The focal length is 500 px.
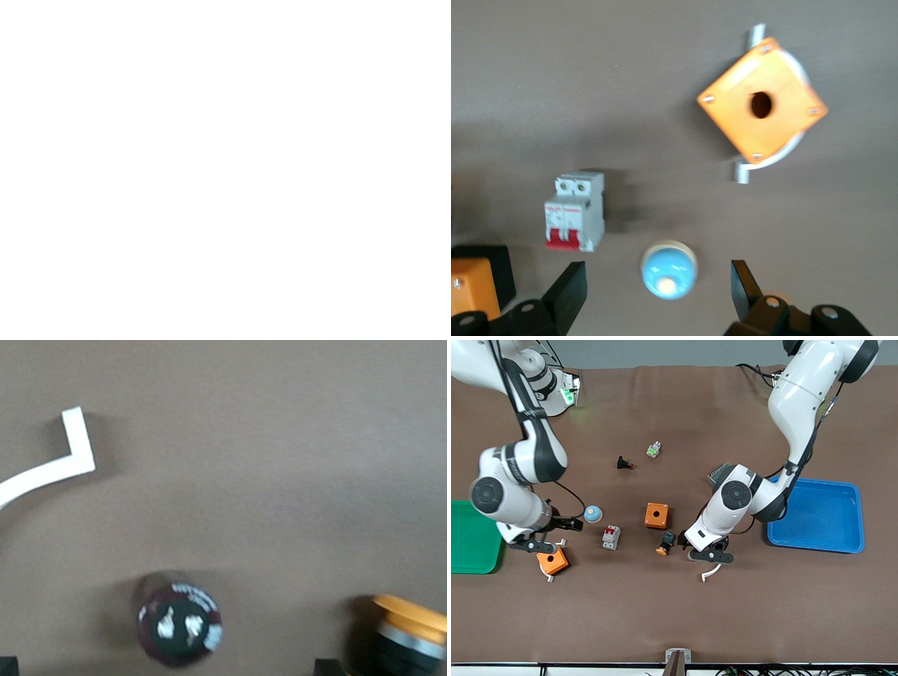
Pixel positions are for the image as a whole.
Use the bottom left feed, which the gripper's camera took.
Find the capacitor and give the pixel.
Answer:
(177,622)

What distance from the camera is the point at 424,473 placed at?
249 millimetres

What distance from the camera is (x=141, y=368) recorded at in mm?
217

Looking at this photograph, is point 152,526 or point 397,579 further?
point 397,579

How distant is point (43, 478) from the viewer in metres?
0.183

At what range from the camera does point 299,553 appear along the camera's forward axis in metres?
0.234

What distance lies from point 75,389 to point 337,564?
143mm

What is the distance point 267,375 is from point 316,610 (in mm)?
111

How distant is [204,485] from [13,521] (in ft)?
0.272

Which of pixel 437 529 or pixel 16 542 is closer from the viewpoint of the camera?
pixel 16 542

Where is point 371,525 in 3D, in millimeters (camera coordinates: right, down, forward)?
(70, 8, 242)

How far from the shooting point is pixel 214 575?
22.4 cm

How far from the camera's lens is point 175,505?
0.722 ft

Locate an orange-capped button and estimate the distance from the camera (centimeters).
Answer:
(410,649), 22.1 centimeters

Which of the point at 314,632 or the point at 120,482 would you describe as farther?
the point at 314,632

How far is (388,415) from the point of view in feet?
0.803

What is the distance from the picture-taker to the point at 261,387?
23.0cm

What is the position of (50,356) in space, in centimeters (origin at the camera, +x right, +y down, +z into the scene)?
(-7.4, -6.5, 20.8)
